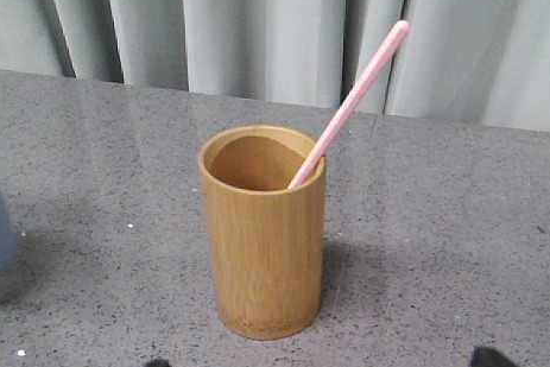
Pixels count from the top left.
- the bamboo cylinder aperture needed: 2.8 in
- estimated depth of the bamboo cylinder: 13.5 in
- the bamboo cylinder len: 5.8 in
